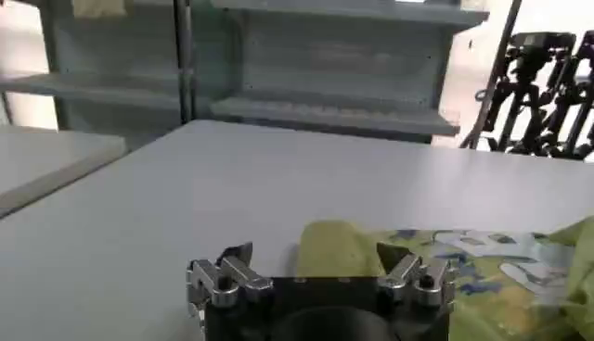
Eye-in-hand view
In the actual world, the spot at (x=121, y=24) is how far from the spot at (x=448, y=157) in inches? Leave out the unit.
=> 60.7
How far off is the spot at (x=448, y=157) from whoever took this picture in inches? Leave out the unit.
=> 22.1
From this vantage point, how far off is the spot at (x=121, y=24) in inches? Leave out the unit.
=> 55.6
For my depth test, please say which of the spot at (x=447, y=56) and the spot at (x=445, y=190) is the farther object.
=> spot at (x=447, y=56)
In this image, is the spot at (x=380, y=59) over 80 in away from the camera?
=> no
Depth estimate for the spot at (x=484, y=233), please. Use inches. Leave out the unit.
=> 12.8
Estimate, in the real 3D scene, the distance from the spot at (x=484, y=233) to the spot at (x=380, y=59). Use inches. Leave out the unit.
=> 46.4
